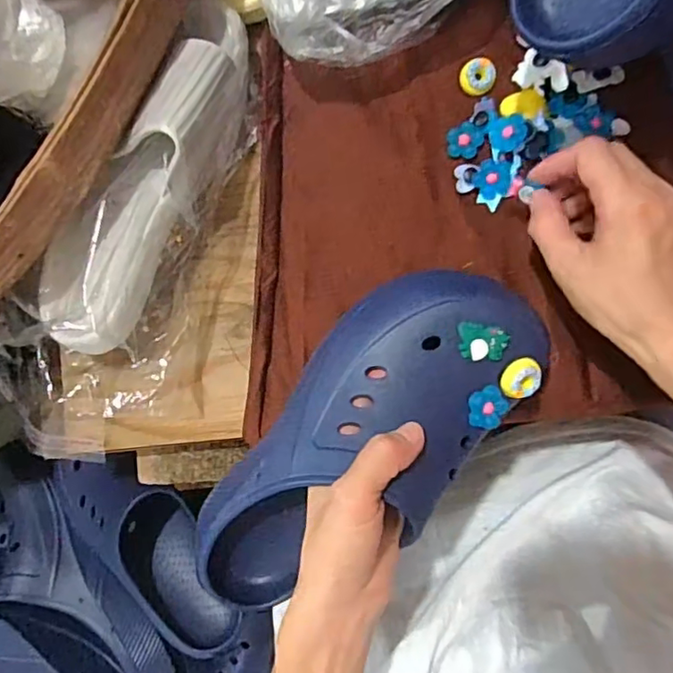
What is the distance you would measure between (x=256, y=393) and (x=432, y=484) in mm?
153

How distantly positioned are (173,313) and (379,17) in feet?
0.815

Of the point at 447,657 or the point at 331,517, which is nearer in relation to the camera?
the point at 331,517

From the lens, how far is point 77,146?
1.143ft

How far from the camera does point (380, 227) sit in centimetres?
43.7

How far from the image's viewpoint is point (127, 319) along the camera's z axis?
40.2cm

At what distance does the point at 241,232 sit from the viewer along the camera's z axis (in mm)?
443

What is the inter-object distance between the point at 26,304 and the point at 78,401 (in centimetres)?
8.2

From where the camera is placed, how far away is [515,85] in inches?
16.84

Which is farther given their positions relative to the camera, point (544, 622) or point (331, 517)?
point (544, 622)

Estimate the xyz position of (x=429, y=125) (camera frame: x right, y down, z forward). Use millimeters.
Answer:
(65, -152, 434)

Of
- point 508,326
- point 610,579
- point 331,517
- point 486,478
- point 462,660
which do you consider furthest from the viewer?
point 486,478

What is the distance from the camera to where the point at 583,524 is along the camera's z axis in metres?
0.459

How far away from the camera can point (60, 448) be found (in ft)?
1.427

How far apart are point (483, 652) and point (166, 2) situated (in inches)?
18.33

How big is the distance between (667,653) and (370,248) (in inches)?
13.10

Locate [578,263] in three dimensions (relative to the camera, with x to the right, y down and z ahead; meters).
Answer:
(0.136, -0.041, 0.347)

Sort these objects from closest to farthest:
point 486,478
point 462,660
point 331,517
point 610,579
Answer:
1. point 331,517
2. point 462,660
3. point 610,579
4. point 486,478

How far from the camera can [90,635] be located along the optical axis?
559 mm

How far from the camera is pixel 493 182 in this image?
1.358 feet

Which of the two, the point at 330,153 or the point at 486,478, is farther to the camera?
the point at 486,478

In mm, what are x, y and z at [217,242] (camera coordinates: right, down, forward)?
(-92, -72, 440)

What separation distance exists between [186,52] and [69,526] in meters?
0.471
